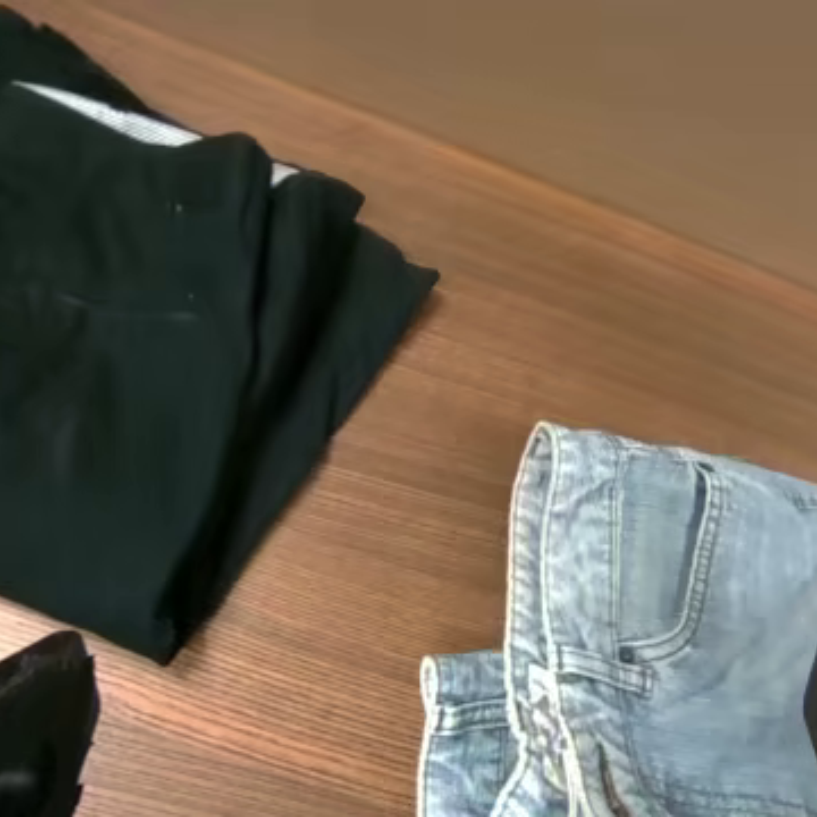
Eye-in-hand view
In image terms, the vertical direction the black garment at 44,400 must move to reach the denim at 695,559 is down.
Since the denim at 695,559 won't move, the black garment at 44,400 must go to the right in the image to meet it.
